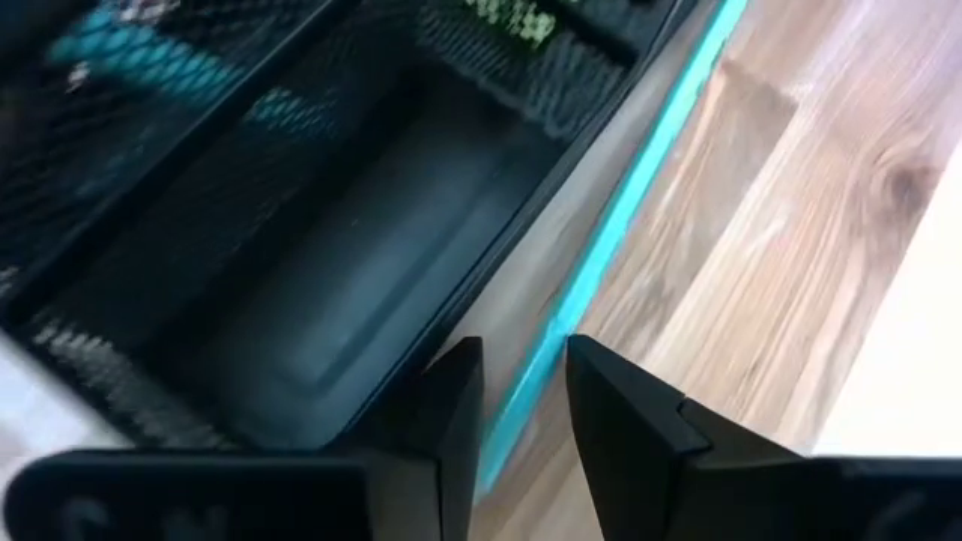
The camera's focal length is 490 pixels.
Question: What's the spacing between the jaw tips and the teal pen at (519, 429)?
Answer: 0.015 m

